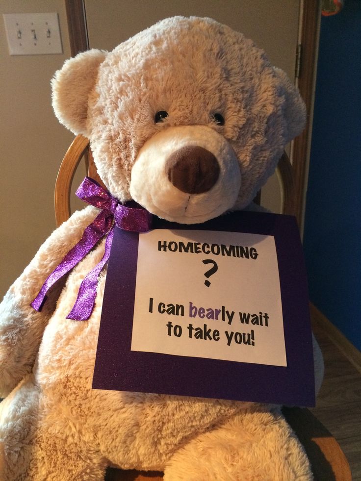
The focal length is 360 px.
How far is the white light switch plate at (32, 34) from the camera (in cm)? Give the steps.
Edge pixels: (5, 34), (60, 34)
Actual size ≈ 16.4 cm
Size in pixels = 60 - 5 = 55 px
Depth = focal length × actual size / size in pixels = 360 × 16.4 / 55 = 107.3 cm
